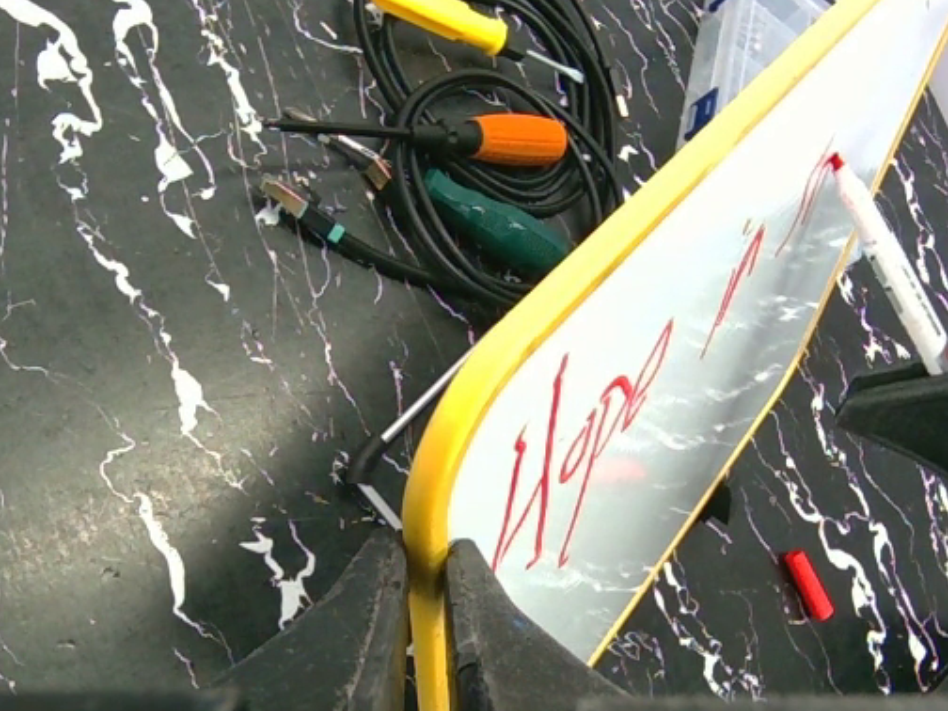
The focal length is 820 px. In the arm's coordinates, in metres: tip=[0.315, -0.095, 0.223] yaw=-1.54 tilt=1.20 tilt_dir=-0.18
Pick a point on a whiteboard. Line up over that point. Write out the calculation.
Whiteboard: at (614, 390)
Where the gripper would land: (185, 617)
Offset right in the image ≈ 0.046 m
Offset up in the image ≈ 0.039 m
Image right, in the arm's axes = (cos(yaw), sin(yaw)) = (cos(-1.54), sin(-1.54)) = (0.031, -1.000)
Image up, in the arm's axes = (-sin(yaw), cos(yaw)) = (1.000, 0.031)
Move = offset right × image right + offset up × image up = 0.046 × (0.031, -1.000) + 0.039 × (1.000, 0.031) = (0.040, -0.045) m
New position = tip + move = (0.315, -0.095) + (0.040, -0.045) = (0.355, -0.140) m
Distance to move = √(0.040² + (-0.045)²) = 0.060 m
Lined up before moving (within 0.02 m)? 0.060 ≥ 0.02, so no
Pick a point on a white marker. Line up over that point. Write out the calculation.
White marker: at (913, 309)
Where the gripper would land: (185, 617)
Offset right in the image ≈ 0.195 m
Offset up in the image ≈ 0.099 m
Image right, in the arm's axes = (cos(yaw), sin(yaw)) = (cos(-1.54), sin(-1.54)) = (0.031, -1.000)
Image up, in the arm's axes = (-sin(yaw), cos(yaw)) = (1.000, 0.031)
Move = offset right × image right + offset up × image up = 0.195 × (0.031, -1.000) + 0.099 × (1.000, 0.031) = (0.105, -0.192) m
New position = tip + move = (0.315, -0.095) + (0.105, -0.192) = (0.420, -0.287) m
Distance to move = √(0.105² + (-0.192)²) = 0.219 m
Lined up before moving (within 0.02 m)? 0.219 ≥ 0.02, so no
